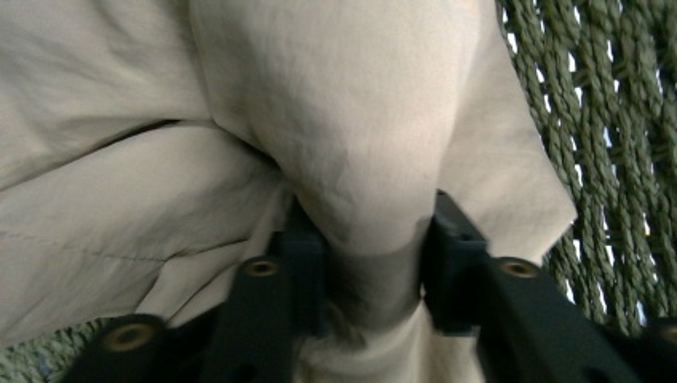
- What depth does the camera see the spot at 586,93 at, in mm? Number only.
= 207
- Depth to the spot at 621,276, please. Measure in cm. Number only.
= 21.7
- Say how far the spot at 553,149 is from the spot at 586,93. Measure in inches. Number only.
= 1.6
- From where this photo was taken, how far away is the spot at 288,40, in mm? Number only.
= 78
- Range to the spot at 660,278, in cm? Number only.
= 21.9
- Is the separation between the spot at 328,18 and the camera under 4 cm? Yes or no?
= No
